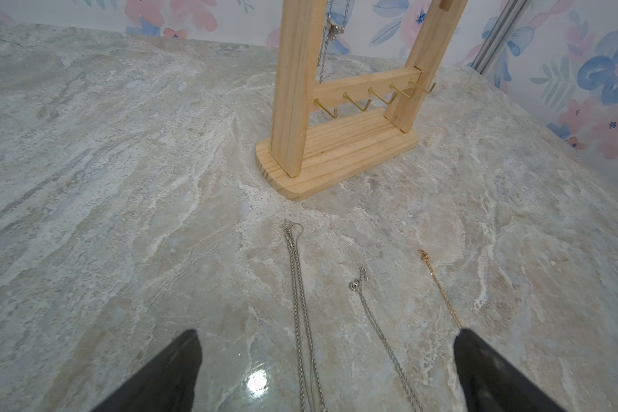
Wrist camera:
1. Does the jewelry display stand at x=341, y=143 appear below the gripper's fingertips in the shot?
no
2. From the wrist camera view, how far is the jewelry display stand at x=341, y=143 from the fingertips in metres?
0.276 m
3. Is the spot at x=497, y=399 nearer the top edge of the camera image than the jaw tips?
no
